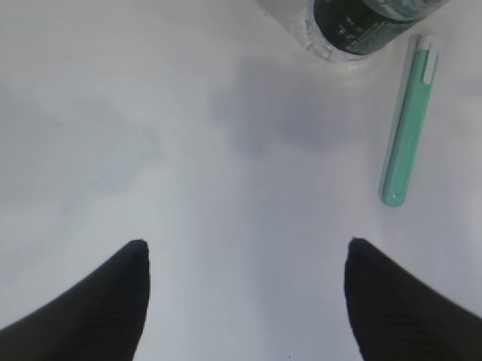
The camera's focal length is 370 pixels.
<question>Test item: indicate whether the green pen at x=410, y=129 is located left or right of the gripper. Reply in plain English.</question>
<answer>Relative to the end effector, the green pen at x=410, y=129 falls on the right.</answer>
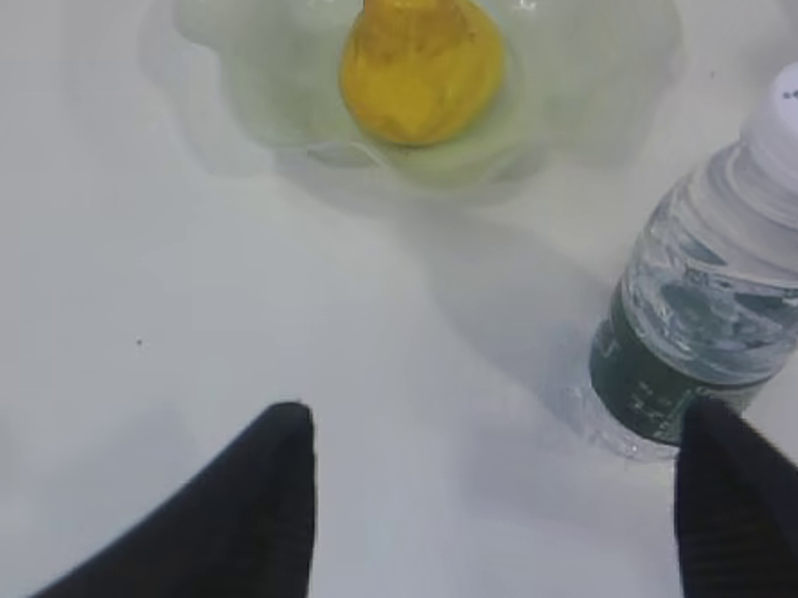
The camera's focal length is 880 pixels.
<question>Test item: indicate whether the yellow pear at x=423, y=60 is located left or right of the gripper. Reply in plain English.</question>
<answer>Relative to the end effector, the yellow pear at x=423, y=60 falls on the left.</answer>
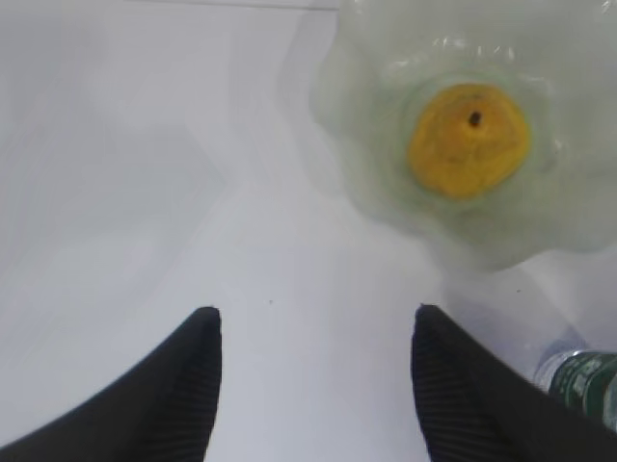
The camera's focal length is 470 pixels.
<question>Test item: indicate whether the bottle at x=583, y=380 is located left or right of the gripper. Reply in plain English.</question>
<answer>Relative to the end effector, the bottle at x=583, y=380 falls on the right.</answer>
